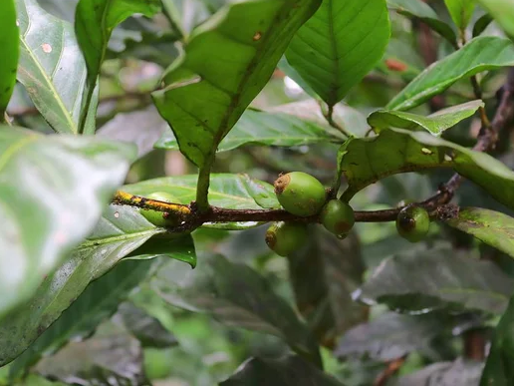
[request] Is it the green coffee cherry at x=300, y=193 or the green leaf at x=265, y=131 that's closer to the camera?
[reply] green coffee cherry
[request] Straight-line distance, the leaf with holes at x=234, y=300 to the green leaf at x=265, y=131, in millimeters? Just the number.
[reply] 102
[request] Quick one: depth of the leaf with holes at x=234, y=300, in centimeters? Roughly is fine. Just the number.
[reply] 40
